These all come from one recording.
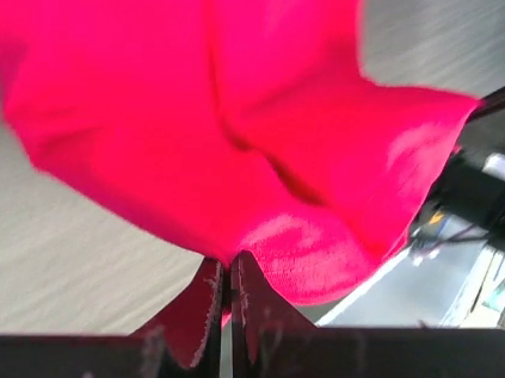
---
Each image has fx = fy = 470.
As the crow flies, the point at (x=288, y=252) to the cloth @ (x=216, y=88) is 10.3 cm.
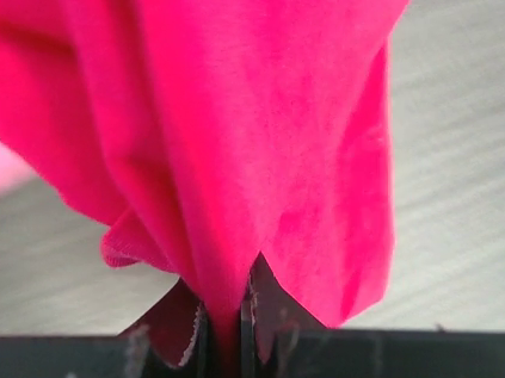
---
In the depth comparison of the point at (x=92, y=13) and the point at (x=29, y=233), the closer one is the point at (x=92, y=13).
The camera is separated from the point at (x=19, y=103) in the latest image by 19.3 cm.
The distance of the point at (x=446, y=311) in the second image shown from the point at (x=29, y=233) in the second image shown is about 28.3 cm.
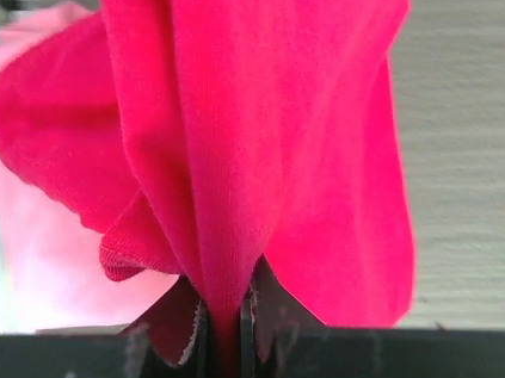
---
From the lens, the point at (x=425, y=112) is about 33.4 cm away.
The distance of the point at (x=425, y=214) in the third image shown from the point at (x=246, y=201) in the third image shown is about 25.5 cm.
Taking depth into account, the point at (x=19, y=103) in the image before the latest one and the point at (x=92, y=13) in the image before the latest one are 5.0 cm apart.
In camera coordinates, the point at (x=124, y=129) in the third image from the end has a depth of 19.6 cm.
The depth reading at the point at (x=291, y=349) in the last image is 3.7 cm.
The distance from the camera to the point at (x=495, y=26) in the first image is 45.7 cm.
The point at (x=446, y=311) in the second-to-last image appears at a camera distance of 33.9 cm.
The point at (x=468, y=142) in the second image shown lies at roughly 30.8 cm from the camera.
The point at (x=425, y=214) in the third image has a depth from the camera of 33.2 cm.
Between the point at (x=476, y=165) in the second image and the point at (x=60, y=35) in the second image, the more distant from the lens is the point at (x=476, y=165) in the second image.
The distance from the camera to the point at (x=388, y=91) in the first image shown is 24.8 cm.
